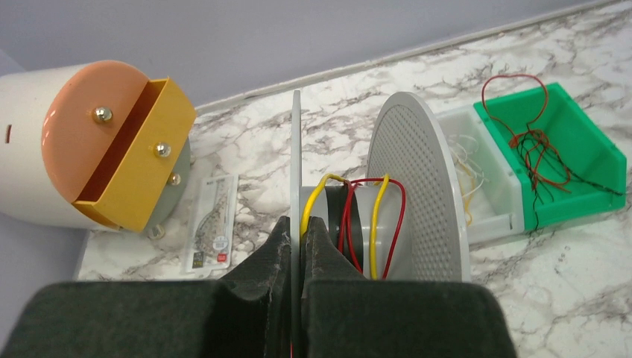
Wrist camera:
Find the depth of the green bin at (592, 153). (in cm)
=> 41 cm.
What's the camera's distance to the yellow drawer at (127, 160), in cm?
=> Around 41 cm.
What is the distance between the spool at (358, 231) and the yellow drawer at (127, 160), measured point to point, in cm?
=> It comes to 36 cm.
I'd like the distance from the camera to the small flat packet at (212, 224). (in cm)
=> Looks like 53 cm.
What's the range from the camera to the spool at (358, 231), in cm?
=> Its depth is about 17 cm.
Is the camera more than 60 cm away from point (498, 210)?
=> no
